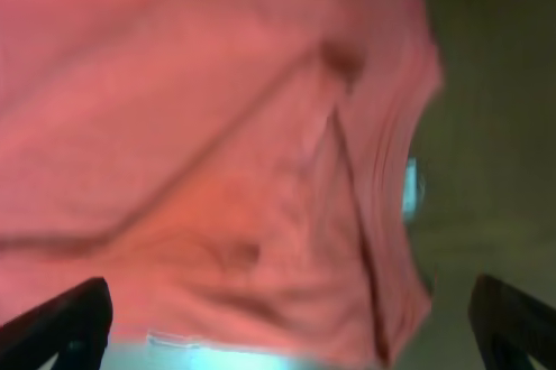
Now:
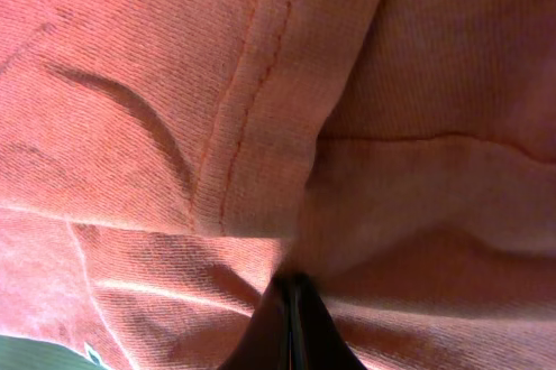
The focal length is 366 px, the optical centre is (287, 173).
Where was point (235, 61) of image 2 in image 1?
[229, 240]
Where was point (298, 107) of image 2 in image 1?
[243, 252]
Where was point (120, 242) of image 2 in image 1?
[171, 291]
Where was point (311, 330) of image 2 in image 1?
on the gripper
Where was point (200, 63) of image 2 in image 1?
[220, 239]
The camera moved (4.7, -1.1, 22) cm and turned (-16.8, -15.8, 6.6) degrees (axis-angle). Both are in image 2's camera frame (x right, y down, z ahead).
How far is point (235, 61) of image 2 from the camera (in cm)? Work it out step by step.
Match in image 1: (229, 240)
Lens distortion: small
Corrected for the turn = (229, 240) rotated by (16.8, 15.8, -6.6) degrees = (333, 132)
Disparity in x = 333 - 235 = 98 px
Pixels from centre = 333 - 287 = 46 px
Depth = (focal length * move right - pixels from centre * move ahead) / disparity = (366 * 4.7 - 46 * 22) / 98 = (1720.2 - 1012) / 98 = 708.2 / 98 = 7.2 cm
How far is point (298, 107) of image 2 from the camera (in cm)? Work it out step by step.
Match in image 1: (243, 252)
Lens distortion: small
Corrected for the turn = (243, 252) rotated by (16.8, 15.8, -6.6) degrees = (348, 142)
Disparity in x = 348 - 298 = 50 px
Pixels from centre = 348 - 287 = 61 px
Depth = (focal length * move right - pixels from centre * move ahead) / disparity = (366 * 4.7 - 61 * 22) / 50 = (1720.2 - 1342) / 50 = 378.2 / 50 = 7.6 cm
